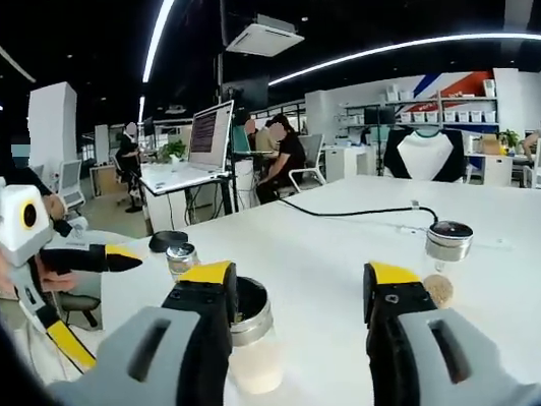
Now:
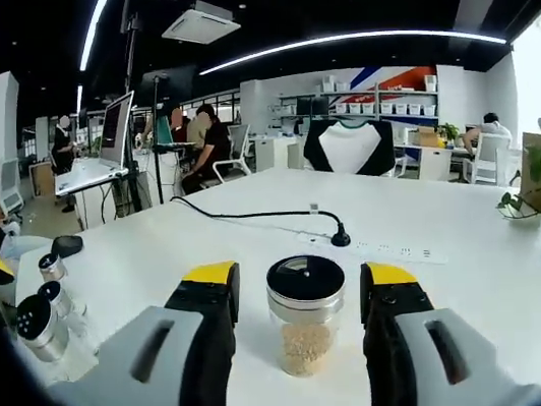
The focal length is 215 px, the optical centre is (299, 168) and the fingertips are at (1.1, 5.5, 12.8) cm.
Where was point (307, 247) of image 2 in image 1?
[410, 239]
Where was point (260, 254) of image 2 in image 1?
[369, 246]
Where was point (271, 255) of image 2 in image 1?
[378, 247]
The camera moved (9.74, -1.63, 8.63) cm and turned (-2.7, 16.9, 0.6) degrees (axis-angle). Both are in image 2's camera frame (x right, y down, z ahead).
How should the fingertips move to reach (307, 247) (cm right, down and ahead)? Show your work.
Match in image 1: (410, 239)
Lens distortion: too large to triangulate
Depth by eye ≈ 37.2 cm
Right of the camera ≈ 1.5 cm
Down from the camera ≈ 14.5 cm
From the fingertips = (right, down, depth) - fingertips = (1.5, 14.5, 37.2) - (1.1, 5.5, 12.8) = (0.4, 9.0, 24.4) cm
Would closing now pinch that exact spot? no
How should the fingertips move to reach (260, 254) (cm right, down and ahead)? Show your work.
Match in image 1: (369, 246)
Lens distortion: too large to triangulate
Depth by eye ≈ 34.7 cm
Right of the camera ≈ -6.6 cm
Down from the camera ≈ 15.1 cm
From the fingertips = (right, down, depth) - fingertips = (-6.6, 15.1, 34.7) - (1.1, 5.5, 12.8) = (-7.7, 9.6, 21.9) cm
Would closing now pinch that exact spot? no
